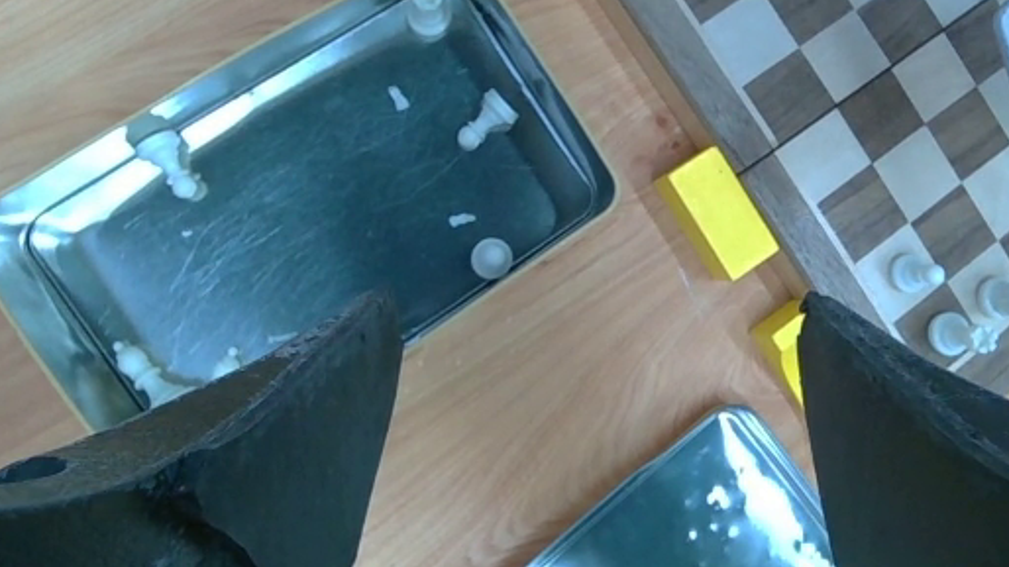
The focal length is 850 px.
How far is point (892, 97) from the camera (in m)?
0.356
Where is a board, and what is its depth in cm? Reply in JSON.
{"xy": [831, 55], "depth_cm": 35.2}
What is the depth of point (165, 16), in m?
0.325
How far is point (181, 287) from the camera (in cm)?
32.0
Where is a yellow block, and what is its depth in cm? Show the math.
Pixel: (727, 230)
Edge pixels: (685, 165), (750, 267)
Span in pixels = sqrt((750 - 685)^2 + (267 - 165)^2) = 121 px
Actual span ≈ 4.9 cm
Depth = focal length * actual span / span in pixels = 850 * 4.9 / 121 = 34.4 cm
